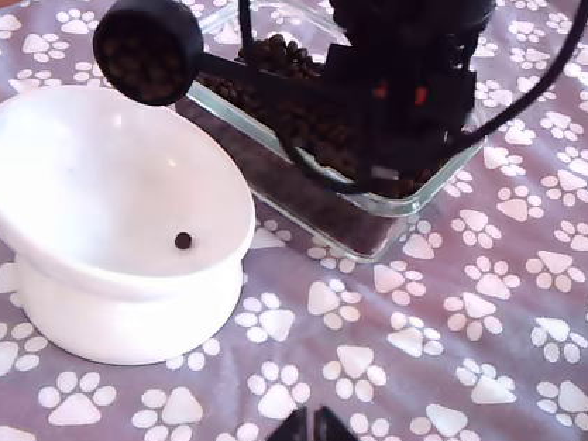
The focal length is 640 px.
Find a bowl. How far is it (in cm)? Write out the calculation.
Position in the image: (98, 183)
Edges: (70, 86), (177, 355)
Apparent size = √((177 - 70)² + (355 - 86)²) = 289 px
Actual size ≈ 14.6 cm
Distance from the camera = focal length × actual size / apparent size = 640 × 14.6 / 289 = 32.3 cm
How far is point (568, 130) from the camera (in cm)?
48.7
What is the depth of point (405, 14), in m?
0.22
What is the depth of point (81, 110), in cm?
32.3
